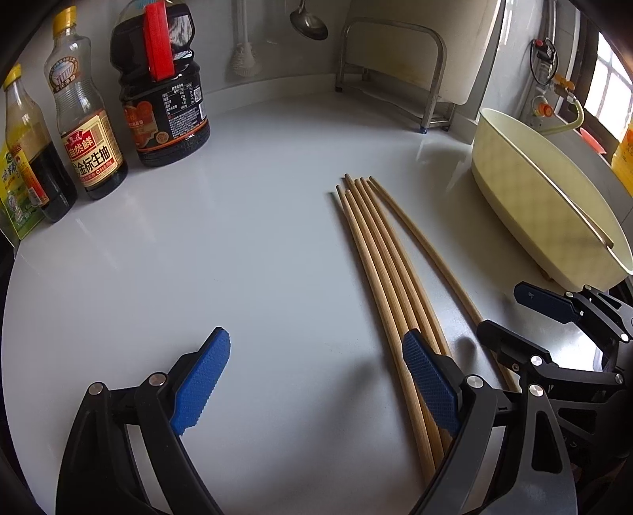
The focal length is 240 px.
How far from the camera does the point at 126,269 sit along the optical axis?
0.485 feet

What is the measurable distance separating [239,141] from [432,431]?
0.324m

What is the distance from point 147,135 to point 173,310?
0.670 feet

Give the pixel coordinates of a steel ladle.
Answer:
(309, 21)

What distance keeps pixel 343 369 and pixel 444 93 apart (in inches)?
13.92

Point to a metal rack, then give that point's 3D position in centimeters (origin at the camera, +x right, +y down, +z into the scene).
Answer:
[395,71], at (12.4, -30.4, 27.7)

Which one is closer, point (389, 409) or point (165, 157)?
point (389, 409)

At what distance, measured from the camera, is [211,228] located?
0.568 feet

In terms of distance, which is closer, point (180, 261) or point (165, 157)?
point (180, 261)

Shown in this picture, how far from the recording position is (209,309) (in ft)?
0.448

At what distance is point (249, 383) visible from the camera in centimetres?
11.4

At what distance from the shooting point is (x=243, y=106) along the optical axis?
1.095 feet

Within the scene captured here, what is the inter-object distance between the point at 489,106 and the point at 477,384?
45.0 centimetres

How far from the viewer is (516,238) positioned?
174 mm

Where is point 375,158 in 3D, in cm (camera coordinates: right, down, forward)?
(6.4, -11.5, 24.1)

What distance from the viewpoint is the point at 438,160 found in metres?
0.256

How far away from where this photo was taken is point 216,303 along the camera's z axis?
13.9 centimetres

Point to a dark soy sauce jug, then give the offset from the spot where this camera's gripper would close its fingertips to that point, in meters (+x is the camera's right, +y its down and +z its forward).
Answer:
(162, 91), offset (-0.156, -0.210, 0.030)

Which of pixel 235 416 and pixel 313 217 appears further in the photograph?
pixel 313 217

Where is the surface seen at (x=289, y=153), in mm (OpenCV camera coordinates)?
(-30, -119, 238)
